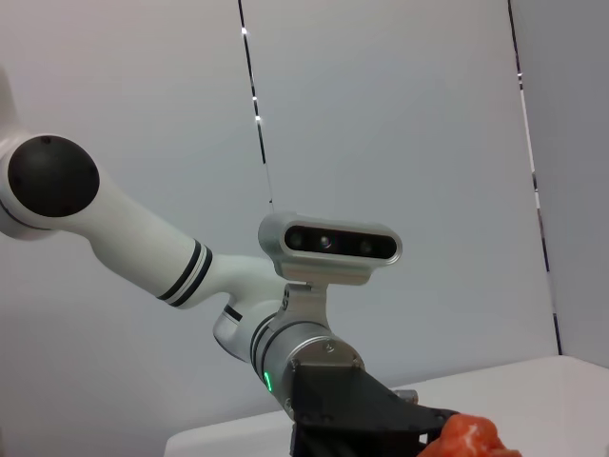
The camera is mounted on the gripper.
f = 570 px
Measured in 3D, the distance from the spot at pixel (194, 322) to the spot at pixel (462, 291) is 40.1cm.
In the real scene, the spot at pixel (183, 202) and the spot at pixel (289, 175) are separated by 15.8cm, point to point.
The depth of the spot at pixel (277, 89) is 84.0cm.
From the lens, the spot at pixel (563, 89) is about 78.5cm away.
